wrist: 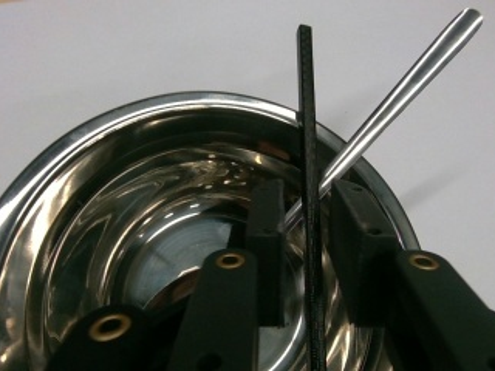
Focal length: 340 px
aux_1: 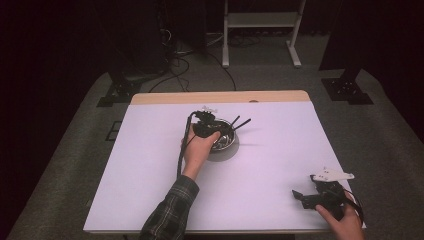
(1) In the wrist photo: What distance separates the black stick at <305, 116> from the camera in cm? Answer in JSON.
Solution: {"result_cm": 12.6}
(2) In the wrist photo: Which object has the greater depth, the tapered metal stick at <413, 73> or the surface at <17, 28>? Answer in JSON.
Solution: {"result": "surface at <17, 28>"}
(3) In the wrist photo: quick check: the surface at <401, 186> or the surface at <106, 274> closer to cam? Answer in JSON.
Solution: {"result": "surface at <106, 274>"}
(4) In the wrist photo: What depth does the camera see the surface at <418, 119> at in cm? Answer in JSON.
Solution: {"result_cm": 22.4}
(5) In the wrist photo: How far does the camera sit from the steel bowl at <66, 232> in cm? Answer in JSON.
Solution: {"result_cm": 11.3}
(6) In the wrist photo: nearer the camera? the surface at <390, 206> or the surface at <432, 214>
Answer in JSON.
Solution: {"result": "surface at <390, 206>"}
